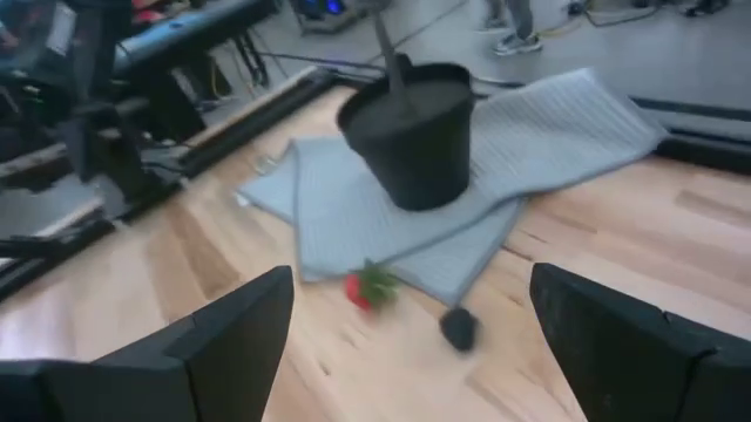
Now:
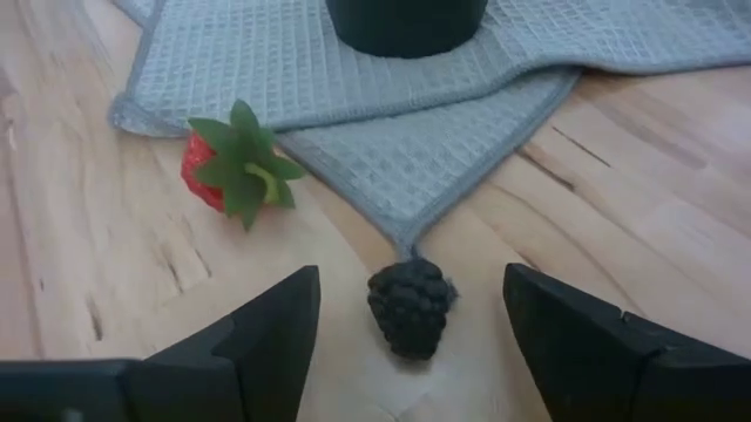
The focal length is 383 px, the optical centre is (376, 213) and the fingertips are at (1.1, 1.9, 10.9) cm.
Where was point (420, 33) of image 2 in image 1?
[437, 196]
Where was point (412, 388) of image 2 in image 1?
[467, 365]
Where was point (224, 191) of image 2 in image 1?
[368, 299]
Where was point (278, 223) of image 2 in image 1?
[392, 309]
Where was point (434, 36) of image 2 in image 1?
[445, 192]
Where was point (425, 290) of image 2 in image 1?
[462, 320]
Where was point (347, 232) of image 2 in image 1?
[424, 306]
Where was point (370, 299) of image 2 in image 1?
[440, 330]
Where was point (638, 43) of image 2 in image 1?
[557, 170]
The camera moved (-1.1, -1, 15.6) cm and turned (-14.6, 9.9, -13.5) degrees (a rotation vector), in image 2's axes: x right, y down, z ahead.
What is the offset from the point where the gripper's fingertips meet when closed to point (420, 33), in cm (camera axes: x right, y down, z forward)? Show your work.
Same point in image 1: (437, 196)
Lens distortion: small
Corrected for the turn = (437, 196) rotated by (14.6, -9.9, 13.5) degrees = (386, 104)
Parallax in y = 104 - 33 = 71 px
Pixels from centre = 104 - 213 = -109 px
Depth = (focal length × move down - pixels from centre × move ahead) / parallax = (383 × (-1) - (-109) × 15.6) / 71 = (-383 - (-1700.4)) / 71 = 1317.4 / 71 = 18.6 cm
Right of the camera = (x - centre x) × depth / focal length = (420 - 376) × 18.6 / 383 = 2.1 cm
Down from the camera = (y - centre y) × depth / focal length = (33 - 213) × 18.6 / 383 = -8.7 cm
From the fingertips = (right, down, depth) - fingertips = (2.1, -8.7, 18.6) - (1.1, 1.9, 10.9) = (1.0, -10.6, 7.7) cm
Would closing now pinch that exact spot? no
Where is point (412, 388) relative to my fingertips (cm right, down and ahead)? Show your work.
Same point in image 1: (467, 365)
Lens distortion: small
Corrected for the turn = (467, 365) rotated by (14.6, -9.9, 13.5) degrees = (372, 267)
Parallax in y = 267 - 388 = -121 px
Pixels from centre = 267 - 213 = 54 px
Depth = (focal length × move down - pixels from centre × move ahead) / parallax = (383 × (-1) - 54 × 15.6) / (-121) = (-383 - 842.4) / (-121) = -1225.4 / (-121) = 10.1 cm
Right of the camera = (x - centre x) × depth / focal length = (412 - 376) × 10.1 / 383 = 0.9 cm
Down from the camera = (y - centre y) × depth / focal length = (388 - 213) × 10.1 / 383 = 4.6 cm
From the fingertips = (right, down, depth) - fingertips = (0.9, 4.6, 10.1) - (1.1, 1.9, 10.9) = (-0.2, 2.7, -0.8) cm
Would closing now pinch that exact spot? no
